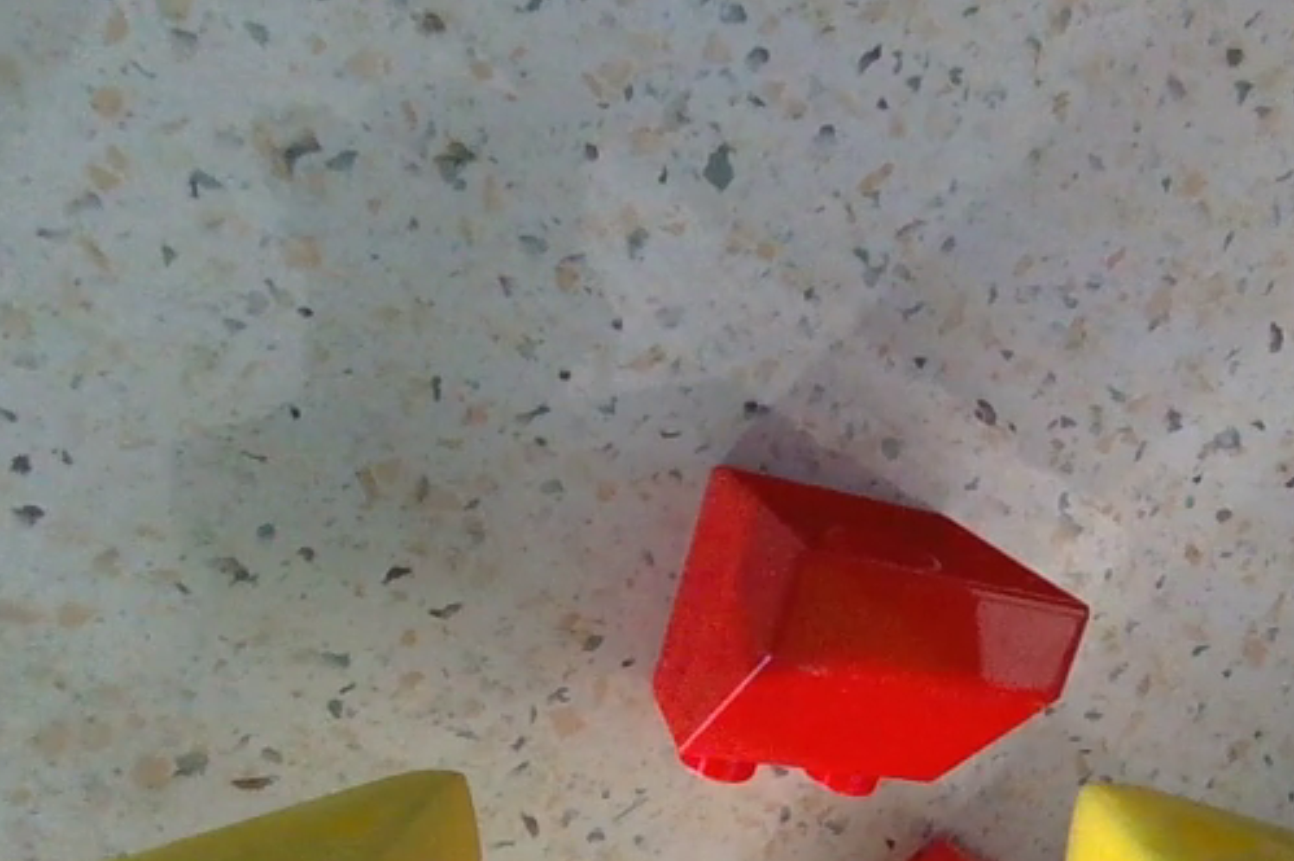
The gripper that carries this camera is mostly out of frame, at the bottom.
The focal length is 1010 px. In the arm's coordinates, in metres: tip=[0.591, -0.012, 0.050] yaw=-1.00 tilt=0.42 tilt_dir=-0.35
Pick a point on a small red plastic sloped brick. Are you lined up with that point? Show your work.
Small red plastic sloped brick: at (862, 634)
Where the gripper would land: (728, 763)
Gap right in the image: about 0.011 m
Gap up in the image: about 0.017 m
Image right, in the arm's axes = (cos(yaw), sin(yaw)) = (cos(-1.00), sin(-1.00)) = (0.540, -0.841)
Image up, in the arm's axes = (-sin(yaw), cos(yaw)) = (0.841, 0.540)
Move = gap right * image right + gap up * image up = 0.011 * (0.540, -0.841) + 0.017 * (0.841, 0.540) = (0.020, 0.000) m
New position = tip + move = (0.591, -0.012) + (0.020, 0.000) = (0.611, -0.012) m
Length of the move = sqrt(0.020^2 + 0.000^2) = 0.02000 m
Lined up (within 0.02 m)? 0.02000 >= 0.02, so no
